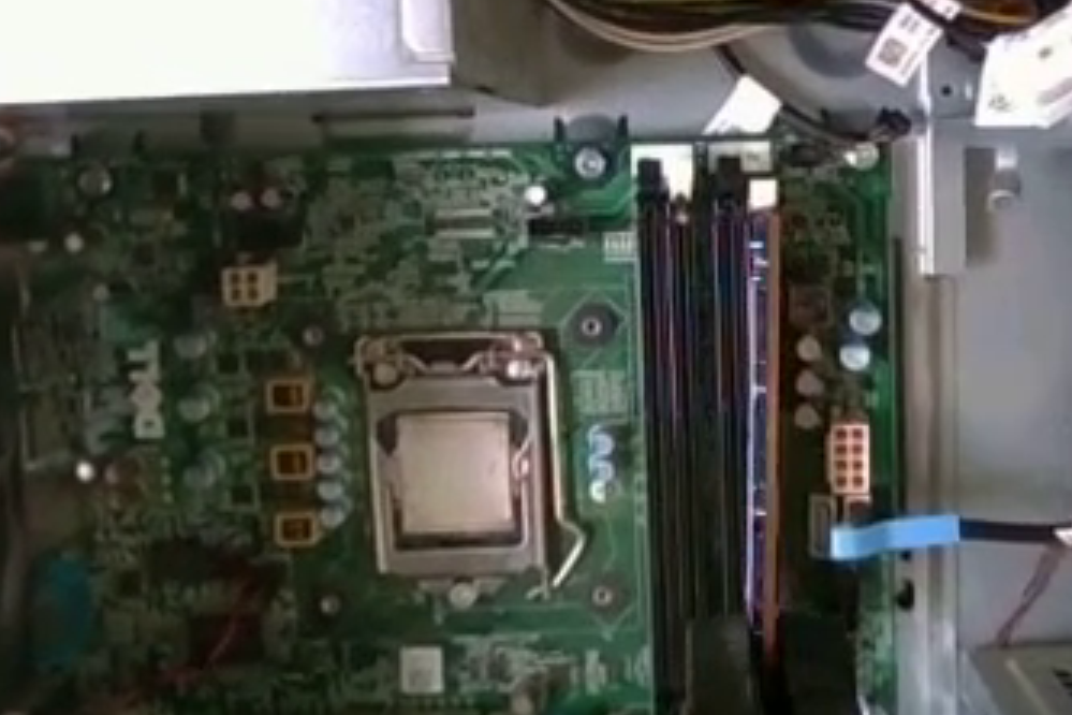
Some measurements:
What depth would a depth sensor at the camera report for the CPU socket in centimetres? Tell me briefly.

Somewhere near 34.1 cm.

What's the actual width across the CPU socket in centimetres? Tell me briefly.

About 5.0 cm.

